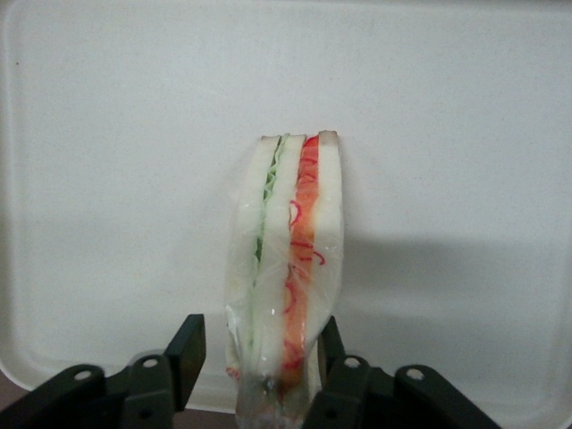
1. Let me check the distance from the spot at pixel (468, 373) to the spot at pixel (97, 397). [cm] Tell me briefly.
About 21.6 cm.
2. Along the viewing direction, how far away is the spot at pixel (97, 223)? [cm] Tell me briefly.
Estimated at 22.6 cm.
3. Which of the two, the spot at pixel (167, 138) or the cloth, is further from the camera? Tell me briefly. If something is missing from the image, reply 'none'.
none
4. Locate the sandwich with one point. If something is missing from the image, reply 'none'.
(286, 268)
